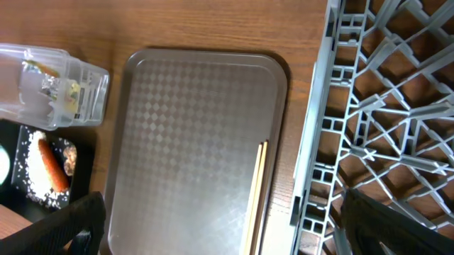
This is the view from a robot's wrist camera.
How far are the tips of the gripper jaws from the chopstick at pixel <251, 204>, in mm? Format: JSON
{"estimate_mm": 259}
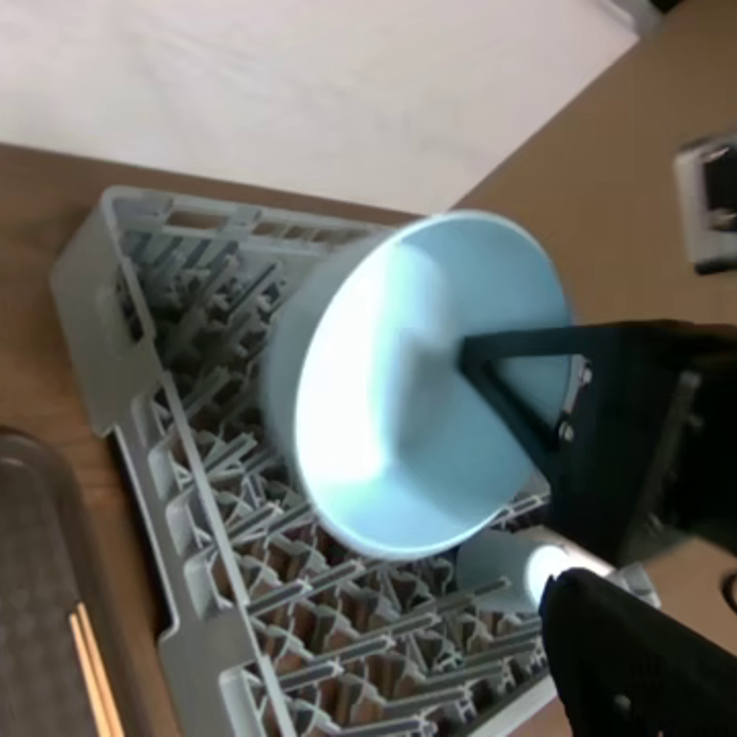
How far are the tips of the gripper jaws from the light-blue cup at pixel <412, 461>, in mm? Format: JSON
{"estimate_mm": 182}
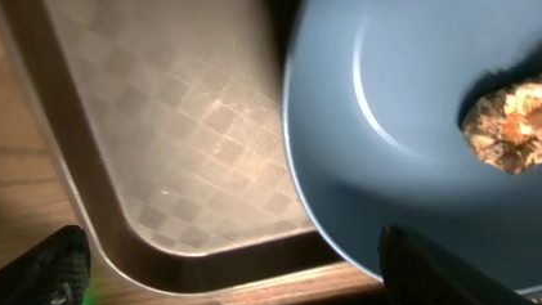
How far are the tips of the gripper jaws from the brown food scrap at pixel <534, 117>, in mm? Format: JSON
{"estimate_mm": 159}
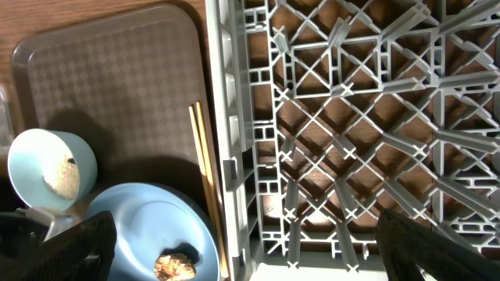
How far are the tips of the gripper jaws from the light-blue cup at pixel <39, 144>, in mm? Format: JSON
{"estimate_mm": 396}
